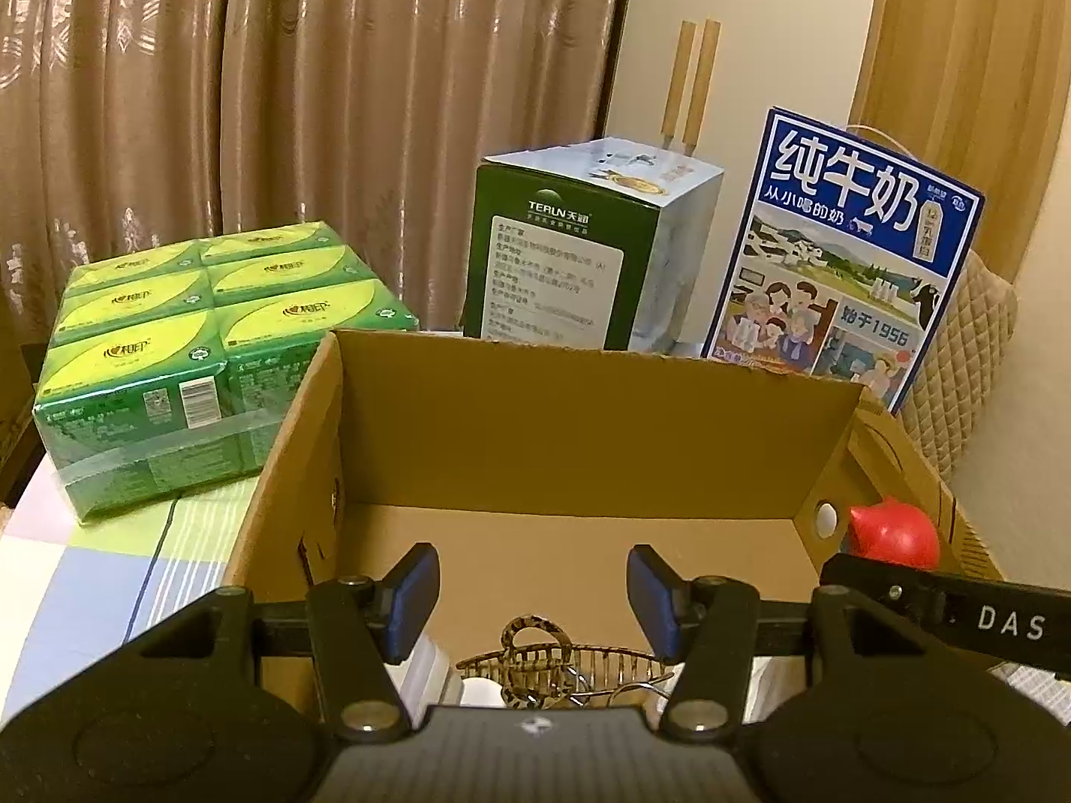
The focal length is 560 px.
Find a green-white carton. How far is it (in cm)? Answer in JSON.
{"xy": [130, 407], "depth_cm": 26.8}
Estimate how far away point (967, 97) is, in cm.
46.6
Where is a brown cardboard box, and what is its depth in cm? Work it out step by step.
Position in the image: (535, 464)
Opposite edges: (605, 643), (631, 353)
Size in pixels = sqrt((631 - 605)^2 + (643 - 353)^2) = 291 px
Physical size ≈ 16.3 cm
Depth = focal length * physical size / size in pixels = 560 * 16.3 / 291 = 31.4 cm
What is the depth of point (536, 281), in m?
0.37
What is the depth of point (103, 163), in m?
0.95
